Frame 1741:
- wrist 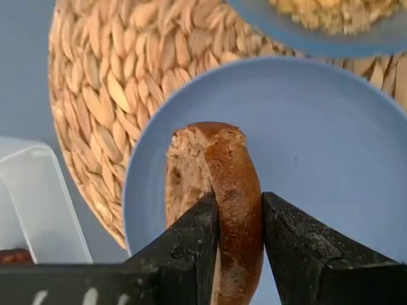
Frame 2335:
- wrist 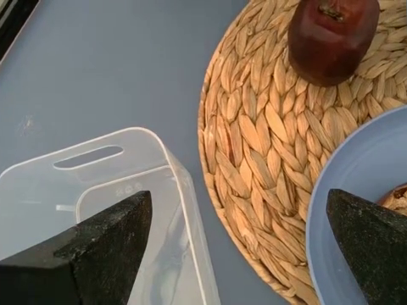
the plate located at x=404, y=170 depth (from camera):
19.2 cm
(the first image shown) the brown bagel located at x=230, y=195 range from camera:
9.6 cm
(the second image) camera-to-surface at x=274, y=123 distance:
23.7 cm
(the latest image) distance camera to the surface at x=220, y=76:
26.2 cm
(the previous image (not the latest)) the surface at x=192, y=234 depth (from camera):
6.8 cm
